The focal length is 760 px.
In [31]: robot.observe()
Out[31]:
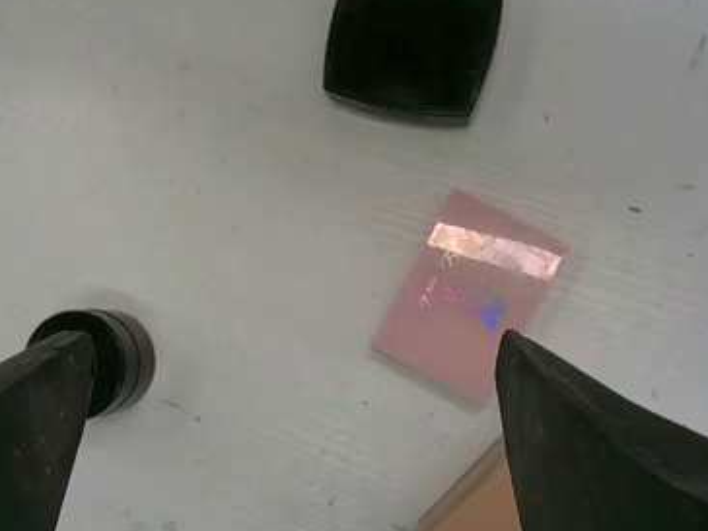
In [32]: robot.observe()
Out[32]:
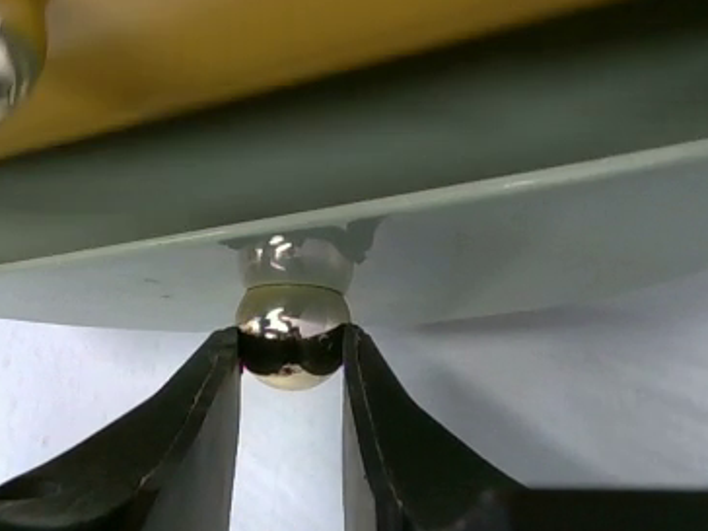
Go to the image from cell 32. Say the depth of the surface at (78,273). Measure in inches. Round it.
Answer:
6 inches
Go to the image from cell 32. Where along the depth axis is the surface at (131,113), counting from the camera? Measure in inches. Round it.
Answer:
5 inches
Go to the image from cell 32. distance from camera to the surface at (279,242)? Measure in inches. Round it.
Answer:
5 inches
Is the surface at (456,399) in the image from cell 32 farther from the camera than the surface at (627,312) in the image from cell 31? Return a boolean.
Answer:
false
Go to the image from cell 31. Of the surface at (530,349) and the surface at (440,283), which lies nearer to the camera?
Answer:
the surface at (530,349)
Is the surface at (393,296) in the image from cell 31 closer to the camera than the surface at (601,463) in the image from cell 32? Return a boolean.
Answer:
false
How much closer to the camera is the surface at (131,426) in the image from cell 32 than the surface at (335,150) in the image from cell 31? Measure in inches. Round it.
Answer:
9 inches
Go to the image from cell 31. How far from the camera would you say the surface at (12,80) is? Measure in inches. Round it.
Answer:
14 inches
